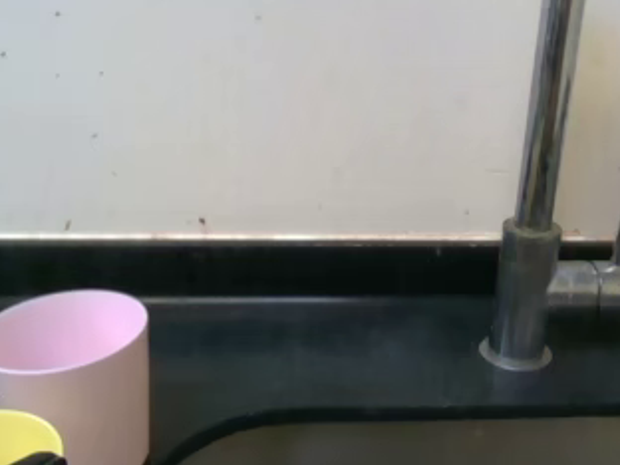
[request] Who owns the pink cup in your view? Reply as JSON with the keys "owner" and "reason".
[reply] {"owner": null, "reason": "I can't tell who owns the cup from a photo."}
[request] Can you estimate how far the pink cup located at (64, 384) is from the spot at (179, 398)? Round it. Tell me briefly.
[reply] Looks like 9 centimetres.
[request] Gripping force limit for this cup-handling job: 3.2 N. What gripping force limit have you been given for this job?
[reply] The gripping force limit for this job is 3.2 N.
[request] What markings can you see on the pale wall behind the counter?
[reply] Small scattered dark specks
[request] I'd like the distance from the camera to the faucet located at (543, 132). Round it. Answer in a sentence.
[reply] It's 33 centimetres away.
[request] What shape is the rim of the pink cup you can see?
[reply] The rim of the pink cup is round, appearing as an oval from this angle.
